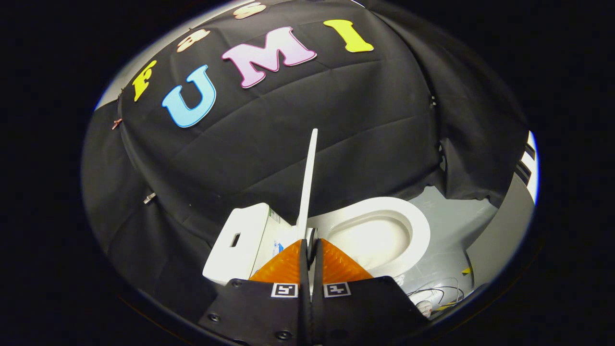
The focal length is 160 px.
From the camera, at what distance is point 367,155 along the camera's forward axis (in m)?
0.816

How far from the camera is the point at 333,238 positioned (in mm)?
621

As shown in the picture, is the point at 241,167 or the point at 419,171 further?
the point at 419,171

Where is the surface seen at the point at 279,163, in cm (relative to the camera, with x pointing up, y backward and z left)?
(6.7, -75.1, 16.0)

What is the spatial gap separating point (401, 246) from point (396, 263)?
14.3 cm

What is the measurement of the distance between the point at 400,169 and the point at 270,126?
0.861m

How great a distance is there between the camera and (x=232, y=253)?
36.9 cm

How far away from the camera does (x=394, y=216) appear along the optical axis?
0.504 m

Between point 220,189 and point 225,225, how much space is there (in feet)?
1.030

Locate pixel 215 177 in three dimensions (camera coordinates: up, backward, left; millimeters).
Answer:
(-10, -712, 518)

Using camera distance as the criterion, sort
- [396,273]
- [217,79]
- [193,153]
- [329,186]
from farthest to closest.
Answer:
1. [329,186]
2. [193,153]
3. [217,79]
4. [396,273]

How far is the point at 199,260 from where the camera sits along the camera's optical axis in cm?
90.4

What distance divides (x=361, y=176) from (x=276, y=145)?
0.519 meters

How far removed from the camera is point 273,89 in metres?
0.555

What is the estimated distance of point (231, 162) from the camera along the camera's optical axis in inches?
27.25

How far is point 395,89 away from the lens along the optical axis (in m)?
0.616

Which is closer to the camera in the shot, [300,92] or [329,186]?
[300,92]

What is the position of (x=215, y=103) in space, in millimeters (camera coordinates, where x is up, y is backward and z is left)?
(379, -525, 440)

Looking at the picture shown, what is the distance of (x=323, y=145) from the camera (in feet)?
2.421

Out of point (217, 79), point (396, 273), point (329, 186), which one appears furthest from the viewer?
point (329, 186)

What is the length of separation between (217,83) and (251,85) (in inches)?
7.00

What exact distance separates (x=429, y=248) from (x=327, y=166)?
2.750 feet
